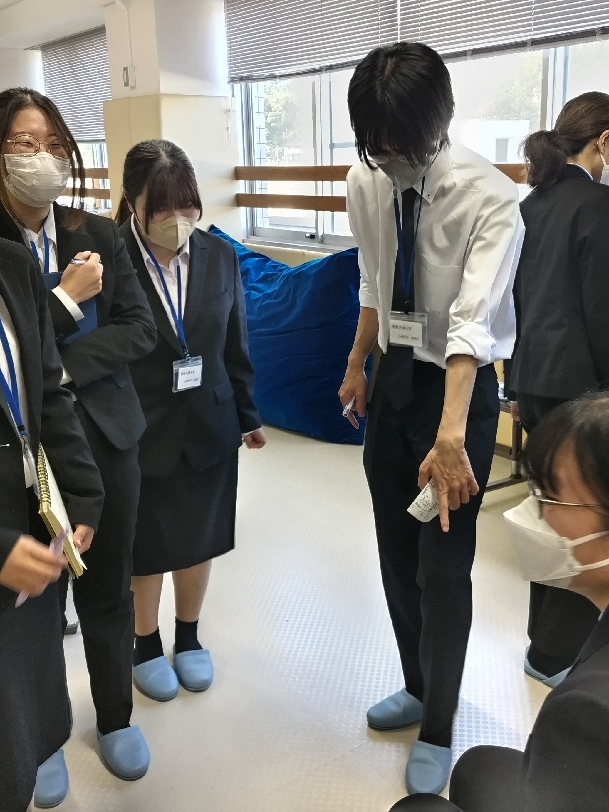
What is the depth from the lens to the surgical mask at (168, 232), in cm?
208.9
